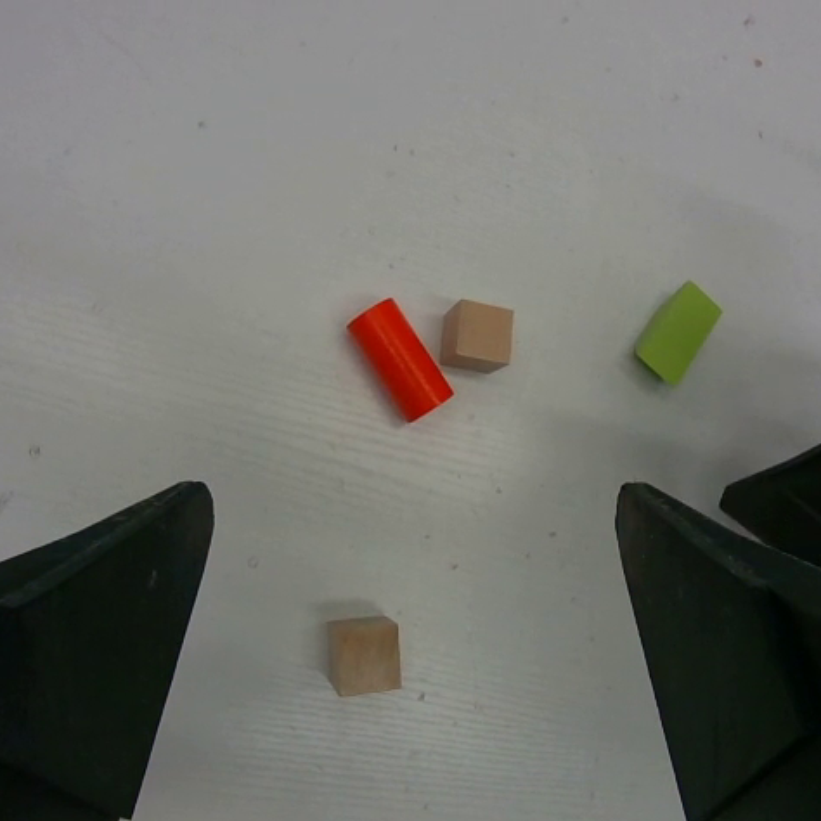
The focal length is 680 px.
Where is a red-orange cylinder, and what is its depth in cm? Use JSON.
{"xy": [399, 359], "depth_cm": 28.1}
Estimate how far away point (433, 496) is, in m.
0.299
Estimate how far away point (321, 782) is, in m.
0.267
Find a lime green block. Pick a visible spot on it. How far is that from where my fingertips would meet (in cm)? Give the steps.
Where the fingertips would meet: at (406, 532), depth ~ 14.8 cm
Lime green block: at (678, 331), depth ~ 33.3 cm
Forward = object depth - fingertip depth = 33.3 - 14.8 = 18.5 cm
Right of the fingertips ~ 12.4 cm
Down from the fingertips ~ -6.9 cm
Distance = sqrt(forward**2 + right**2 + down**2) = sqrt(18.5**2 + 12.4**2 + (-6.9)**2) = 23.3 cm
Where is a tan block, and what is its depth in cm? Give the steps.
Pixel: (477, 335)
Opposite edges: (441, 331), (512, 341)
Size in pixels = sqrt((512 - 441)**2 + (341 - 331)**2) = 72 px
Actual size ~ 3.2 cm
Depth = focal length * actual size / size in pixels = 680 * 3.2 / 72 = 30.2 cm
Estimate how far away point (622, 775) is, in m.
0.308
